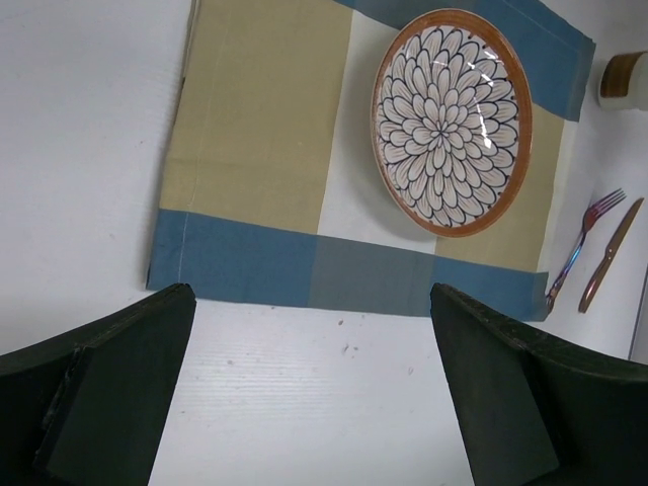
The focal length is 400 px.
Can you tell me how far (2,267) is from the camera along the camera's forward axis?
247mm

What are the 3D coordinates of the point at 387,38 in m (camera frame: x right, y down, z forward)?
(0.054, -0.189, 0.354)

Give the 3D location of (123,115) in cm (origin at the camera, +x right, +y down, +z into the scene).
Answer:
(-13.9, -9.1, 26.8)

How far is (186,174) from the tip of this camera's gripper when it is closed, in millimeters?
182

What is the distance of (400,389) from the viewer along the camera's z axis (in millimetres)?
415

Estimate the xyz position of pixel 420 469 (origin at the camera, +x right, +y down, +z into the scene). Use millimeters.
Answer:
(106, 249, 444)

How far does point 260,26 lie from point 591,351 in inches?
12.18

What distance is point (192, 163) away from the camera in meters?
0.289

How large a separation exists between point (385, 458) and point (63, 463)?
0.400 meters

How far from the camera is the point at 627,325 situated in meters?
0.630

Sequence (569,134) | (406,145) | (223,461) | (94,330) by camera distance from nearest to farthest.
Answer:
(94,330) < (223,461) < (406,145) < (569,134)

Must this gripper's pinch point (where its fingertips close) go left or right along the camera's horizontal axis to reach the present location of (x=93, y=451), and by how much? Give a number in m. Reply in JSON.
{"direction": "left", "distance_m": 0.045}

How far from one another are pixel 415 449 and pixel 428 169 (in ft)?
0.995

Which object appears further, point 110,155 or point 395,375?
point 395,375

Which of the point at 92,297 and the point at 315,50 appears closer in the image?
the point at 92,297

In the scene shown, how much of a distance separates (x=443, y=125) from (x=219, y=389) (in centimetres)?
31.9

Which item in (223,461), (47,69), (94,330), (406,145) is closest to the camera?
(94,330)

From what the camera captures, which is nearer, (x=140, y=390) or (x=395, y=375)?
(x=140, y=390)

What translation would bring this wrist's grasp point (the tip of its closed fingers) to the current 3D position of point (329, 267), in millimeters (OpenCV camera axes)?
(8, 1, 205)

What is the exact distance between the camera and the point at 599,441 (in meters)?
0.061

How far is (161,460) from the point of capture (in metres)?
0.306

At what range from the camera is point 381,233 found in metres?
0.375

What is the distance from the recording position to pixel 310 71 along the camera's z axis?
324 millimetres

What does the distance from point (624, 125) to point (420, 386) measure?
1.560ft

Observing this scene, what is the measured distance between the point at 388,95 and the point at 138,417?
32.2cm

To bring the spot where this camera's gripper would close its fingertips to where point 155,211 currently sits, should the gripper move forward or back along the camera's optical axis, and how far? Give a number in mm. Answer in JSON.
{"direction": "forward", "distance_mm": 135}

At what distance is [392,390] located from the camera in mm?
409
